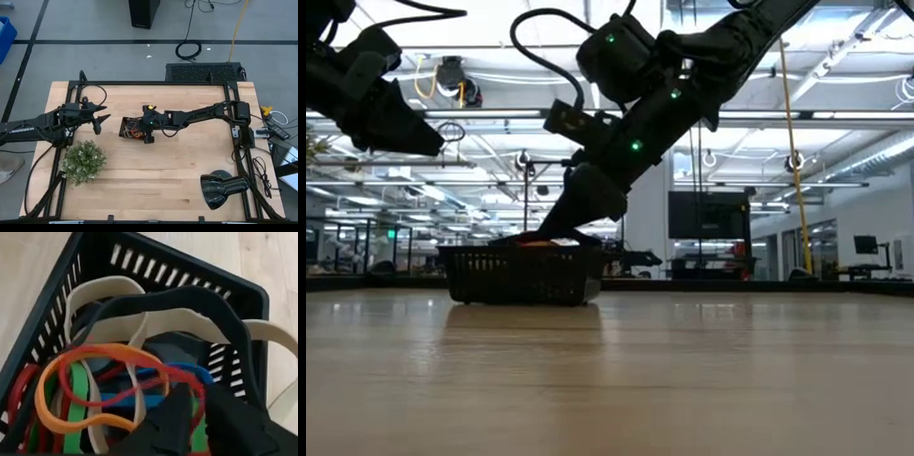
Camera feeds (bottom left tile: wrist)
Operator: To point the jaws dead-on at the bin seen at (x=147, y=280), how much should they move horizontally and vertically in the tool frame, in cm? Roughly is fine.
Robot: Left by 2 centimetres / up by 3 centimetres.
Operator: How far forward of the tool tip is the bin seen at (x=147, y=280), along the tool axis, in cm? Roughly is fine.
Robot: ~8 centimetres.
